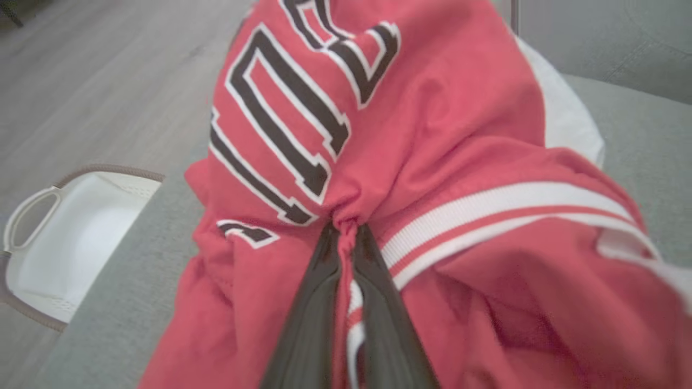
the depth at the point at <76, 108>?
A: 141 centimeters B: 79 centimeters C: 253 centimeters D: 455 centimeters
B: 79 centimeters
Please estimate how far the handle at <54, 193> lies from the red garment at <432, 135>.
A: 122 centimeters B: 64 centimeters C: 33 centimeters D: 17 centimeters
B: 64 centimeters
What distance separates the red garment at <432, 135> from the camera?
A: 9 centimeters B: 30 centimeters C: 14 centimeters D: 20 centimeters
A: 9 centimeters
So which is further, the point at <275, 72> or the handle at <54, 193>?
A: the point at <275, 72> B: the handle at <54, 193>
B: the handle at <54, 193>
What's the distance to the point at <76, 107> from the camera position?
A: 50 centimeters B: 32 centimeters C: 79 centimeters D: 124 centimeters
C: 79 centimeters
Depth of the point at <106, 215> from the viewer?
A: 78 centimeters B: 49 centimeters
B: 49 centimeters
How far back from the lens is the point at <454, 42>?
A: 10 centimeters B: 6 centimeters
A: 10 centimeters
